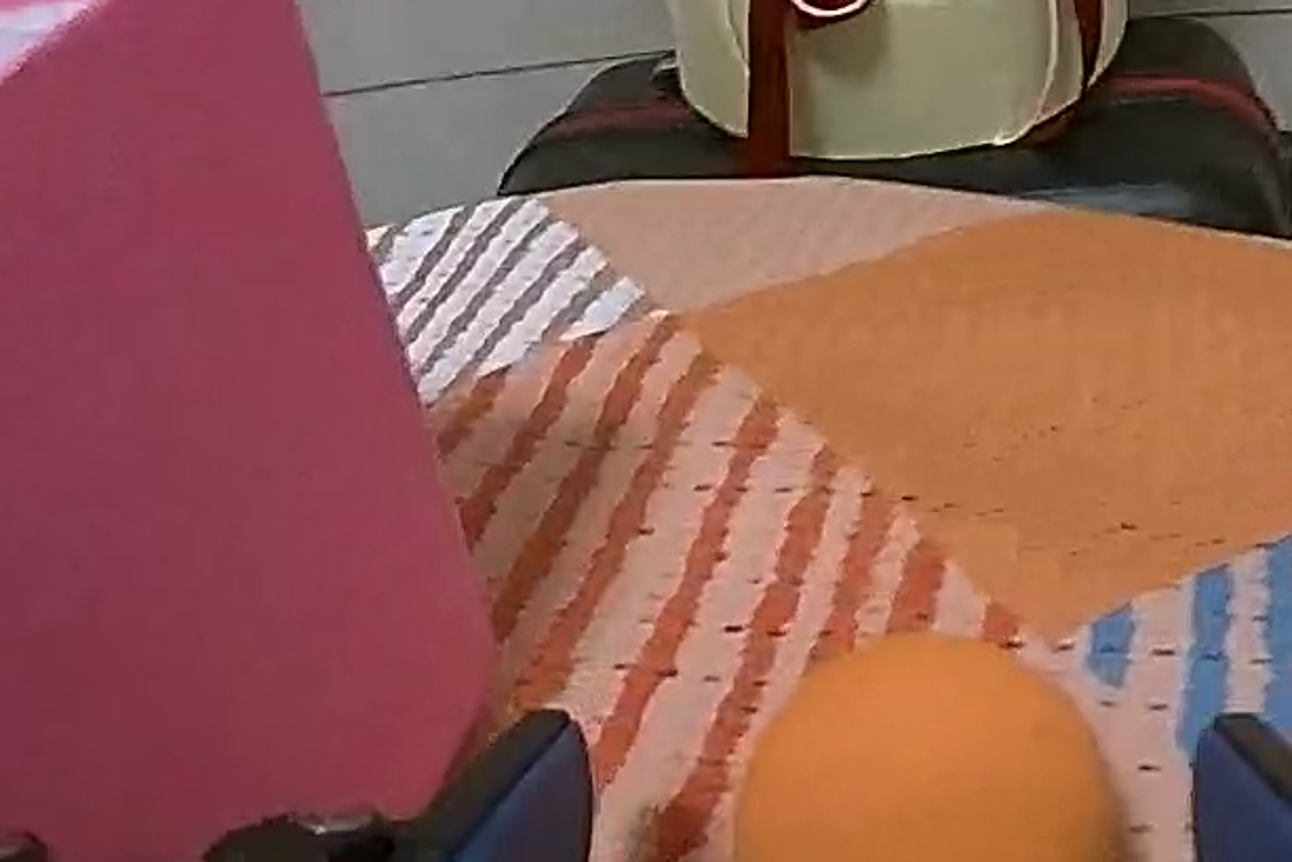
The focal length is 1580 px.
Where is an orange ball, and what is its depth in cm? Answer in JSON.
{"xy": [924, 841], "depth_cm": 14.8}
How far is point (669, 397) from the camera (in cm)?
27.0
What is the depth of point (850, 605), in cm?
22.0
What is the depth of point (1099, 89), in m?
0.664
